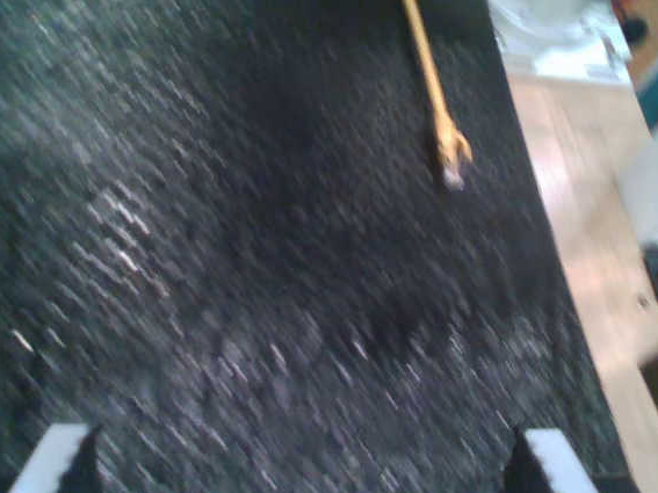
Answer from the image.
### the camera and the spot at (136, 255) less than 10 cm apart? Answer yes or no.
No

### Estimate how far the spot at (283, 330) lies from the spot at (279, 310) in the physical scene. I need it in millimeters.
About 9 mm, straight-line.

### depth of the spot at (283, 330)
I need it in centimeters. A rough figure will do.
About 30 cm from the camera.

